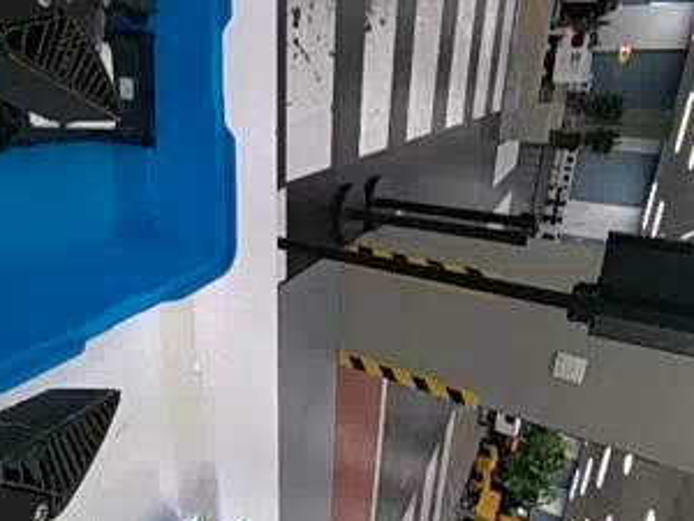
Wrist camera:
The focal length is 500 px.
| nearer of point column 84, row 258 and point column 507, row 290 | point column 84, row 258 |
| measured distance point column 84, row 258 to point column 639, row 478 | 8.01 meters |
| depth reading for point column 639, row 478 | 6.77 meters |
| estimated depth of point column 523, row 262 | 2.60 meters |
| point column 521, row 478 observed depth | 10.38 meters |
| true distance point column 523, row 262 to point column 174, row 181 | 2.42 meters |
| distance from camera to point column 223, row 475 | 0.62 meters |
